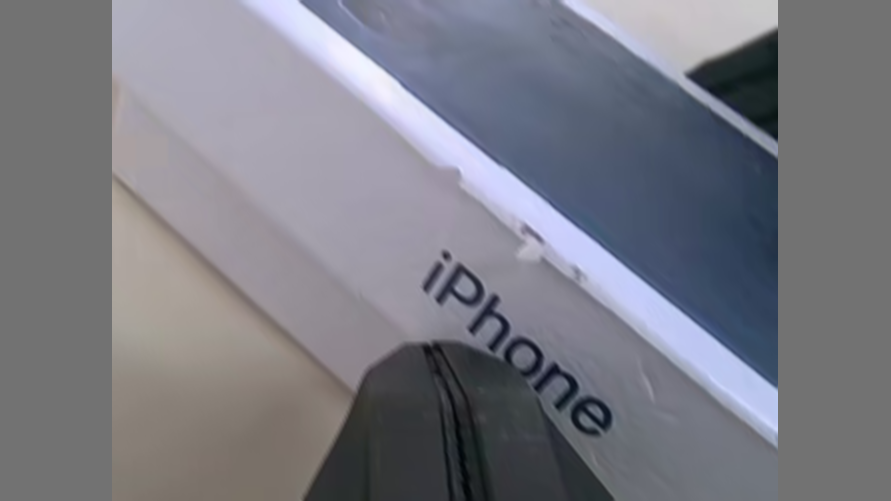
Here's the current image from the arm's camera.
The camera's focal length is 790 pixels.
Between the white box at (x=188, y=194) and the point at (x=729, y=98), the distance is one hundred twenty-five millimetres.
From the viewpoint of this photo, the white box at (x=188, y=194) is one hundred twenty-four millimetres away.
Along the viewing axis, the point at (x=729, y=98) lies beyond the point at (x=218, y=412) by seventy-three millimetres.
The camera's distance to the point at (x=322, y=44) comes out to one hundred millimetres.
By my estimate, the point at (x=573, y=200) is one hundred millimetres from the camera.
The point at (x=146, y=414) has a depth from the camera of one hundred eight millimetres.
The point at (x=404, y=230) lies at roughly ninety-five millimetres from the camera.
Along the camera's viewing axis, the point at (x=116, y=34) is one hundred fifteen millimetres out.
